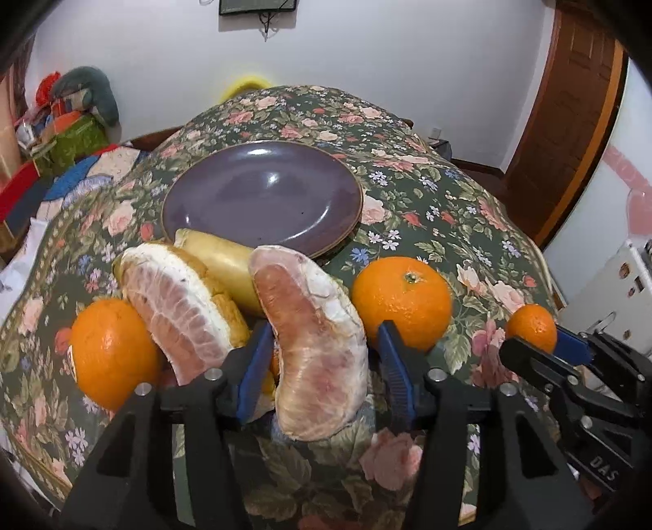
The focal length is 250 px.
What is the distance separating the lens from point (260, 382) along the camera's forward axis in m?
0.090

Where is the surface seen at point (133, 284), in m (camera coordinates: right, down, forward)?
(-0.107, 0.012, 0.108)

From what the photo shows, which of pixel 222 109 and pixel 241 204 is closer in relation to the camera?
pixel 241 204

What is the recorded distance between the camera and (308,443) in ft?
0.338

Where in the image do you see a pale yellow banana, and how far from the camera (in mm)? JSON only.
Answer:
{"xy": [221, 262], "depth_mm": 132}

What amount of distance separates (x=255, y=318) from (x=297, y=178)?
0.174 m

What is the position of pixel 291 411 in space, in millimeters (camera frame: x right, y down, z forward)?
(-17, 71, 104)

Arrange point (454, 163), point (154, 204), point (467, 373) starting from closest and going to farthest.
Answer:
point (467, 373)
point (154, 204)
point (454, 163)

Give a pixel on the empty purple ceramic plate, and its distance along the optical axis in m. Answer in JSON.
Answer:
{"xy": [261, 194], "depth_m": 0.243}

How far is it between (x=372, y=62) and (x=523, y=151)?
4.786ft

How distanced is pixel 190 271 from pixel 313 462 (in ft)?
0.371

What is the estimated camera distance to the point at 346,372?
10.8 cm

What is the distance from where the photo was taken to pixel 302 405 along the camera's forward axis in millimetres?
104

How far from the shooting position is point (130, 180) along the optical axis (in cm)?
24.6

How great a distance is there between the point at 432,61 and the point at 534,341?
174.1 centimetres

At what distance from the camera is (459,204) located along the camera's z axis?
0.957 ft

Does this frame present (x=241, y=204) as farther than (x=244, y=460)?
Yes

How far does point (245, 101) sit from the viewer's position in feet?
1.635

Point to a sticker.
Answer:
(71, 361)

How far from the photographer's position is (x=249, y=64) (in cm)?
100.5
